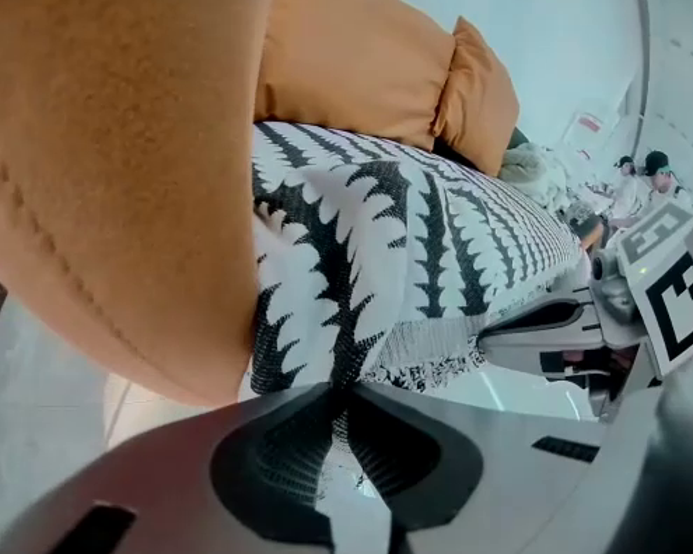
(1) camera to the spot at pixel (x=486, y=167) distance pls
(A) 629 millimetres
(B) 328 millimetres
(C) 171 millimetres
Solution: A
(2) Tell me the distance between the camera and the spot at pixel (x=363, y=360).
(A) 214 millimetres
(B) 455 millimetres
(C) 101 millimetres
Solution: C
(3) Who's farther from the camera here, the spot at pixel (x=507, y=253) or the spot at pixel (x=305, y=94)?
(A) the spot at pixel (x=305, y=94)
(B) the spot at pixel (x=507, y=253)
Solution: A
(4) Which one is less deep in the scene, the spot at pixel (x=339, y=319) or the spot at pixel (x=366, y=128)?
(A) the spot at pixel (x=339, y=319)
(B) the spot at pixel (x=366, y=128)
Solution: A
